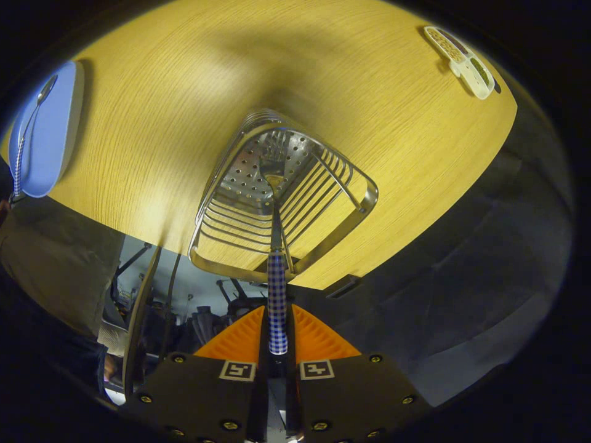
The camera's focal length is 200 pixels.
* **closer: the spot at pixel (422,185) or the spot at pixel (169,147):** the spot at pixel (169,147)
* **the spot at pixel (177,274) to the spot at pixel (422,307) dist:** 144.2 centimetres
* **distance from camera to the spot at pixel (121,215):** 17.9 centimetres
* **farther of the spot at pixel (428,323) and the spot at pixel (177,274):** the spot at pixel (177,274)
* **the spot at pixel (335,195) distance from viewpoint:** 22.1 centimetres
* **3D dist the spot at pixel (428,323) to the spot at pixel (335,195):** 63.9 centimetres
